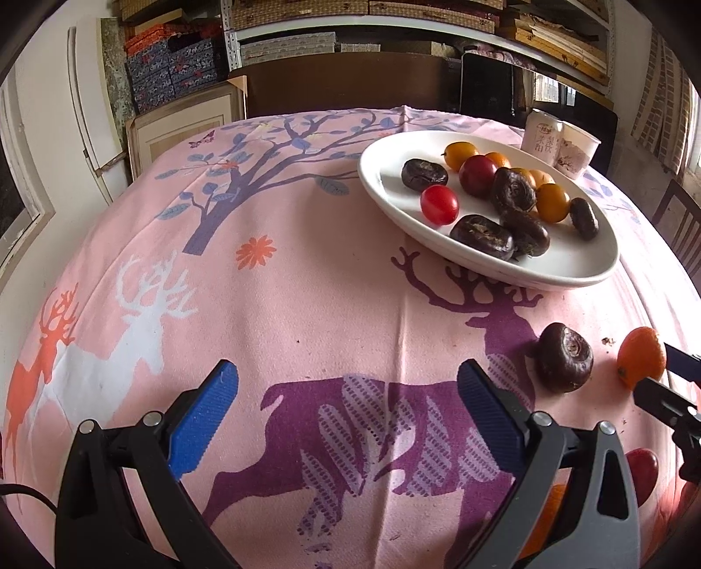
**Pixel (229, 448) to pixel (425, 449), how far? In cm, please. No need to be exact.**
9 cm

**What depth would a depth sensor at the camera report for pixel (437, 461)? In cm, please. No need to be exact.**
10 cm

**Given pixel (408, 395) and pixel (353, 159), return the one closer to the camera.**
pixel (408, 395)

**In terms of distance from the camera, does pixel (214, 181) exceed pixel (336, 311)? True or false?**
true

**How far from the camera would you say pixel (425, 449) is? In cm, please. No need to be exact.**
10 cm

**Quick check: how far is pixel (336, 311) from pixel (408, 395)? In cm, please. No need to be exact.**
6 cm

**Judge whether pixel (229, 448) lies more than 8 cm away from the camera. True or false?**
true

